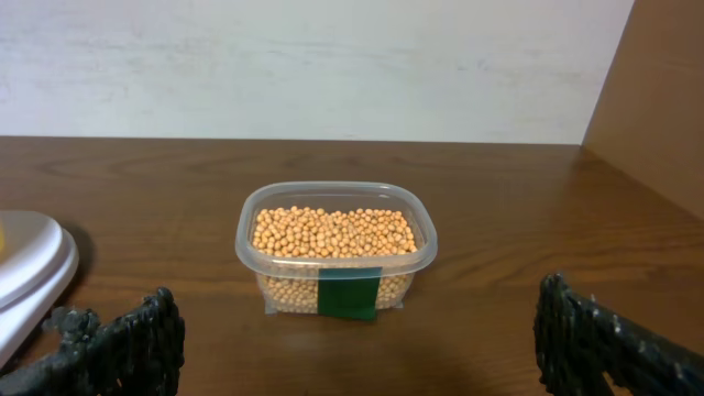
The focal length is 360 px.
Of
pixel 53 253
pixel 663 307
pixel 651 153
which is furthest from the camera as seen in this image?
pixel 651 153

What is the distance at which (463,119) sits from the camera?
632 millimetres

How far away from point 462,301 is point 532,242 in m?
0.147

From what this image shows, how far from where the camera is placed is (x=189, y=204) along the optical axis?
0.430 metres

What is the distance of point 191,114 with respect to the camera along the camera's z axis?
56.8 cm

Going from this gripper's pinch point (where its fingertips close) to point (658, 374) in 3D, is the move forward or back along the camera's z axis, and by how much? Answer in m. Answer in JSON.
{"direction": "back", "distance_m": 0.036}

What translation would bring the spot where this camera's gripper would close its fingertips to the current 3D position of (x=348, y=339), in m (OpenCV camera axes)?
(0.000, 0.080, 0.191)

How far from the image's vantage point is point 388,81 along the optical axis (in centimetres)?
58.0

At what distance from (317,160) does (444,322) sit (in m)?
0.325

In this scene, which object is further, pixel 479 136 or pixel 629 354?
pixel 479 136

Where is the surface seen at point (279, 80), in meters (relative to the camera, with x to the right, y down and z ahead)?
(-0.107, -0.180, 0.557)

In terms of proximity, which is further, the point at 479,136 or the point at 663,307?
the point at 479,136

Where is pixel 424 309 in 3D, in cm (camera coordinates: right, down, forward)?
(6.7, 10.1, 31.8)

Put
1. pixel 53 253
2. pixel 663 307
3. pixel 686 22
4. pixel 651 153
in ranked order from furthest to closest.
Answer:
pixel 651 153 → pixel 686 22 → pixel 663 307 → pixel 53 253

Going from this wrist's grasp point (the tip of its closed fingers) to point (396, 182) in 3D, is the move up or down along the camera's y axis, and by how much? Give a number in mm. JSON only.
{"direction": "up", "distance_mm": 55}

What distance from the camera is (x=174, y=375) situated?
91 millimetres

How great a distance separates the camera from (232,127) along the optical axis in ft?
1.923

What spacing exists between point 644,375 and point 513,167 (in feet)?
1.875

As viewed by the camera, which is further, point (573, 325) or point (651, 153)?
point (651, 153)

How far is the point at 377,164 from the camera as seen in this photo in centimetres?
55.5

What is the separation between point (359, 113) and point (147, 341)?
55.2cm

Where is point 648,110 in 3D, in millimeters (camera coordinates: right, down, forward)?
(474, -135, 559)

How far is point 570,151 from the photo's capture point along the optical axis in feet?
2.170

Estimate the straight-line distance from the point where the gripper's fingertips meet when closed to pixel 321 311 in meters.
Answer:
0.212

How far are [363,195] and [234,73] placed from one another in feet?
1.076

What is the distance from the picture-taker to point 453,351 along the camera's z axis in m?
0.283

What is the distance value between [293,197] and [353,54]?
311mm
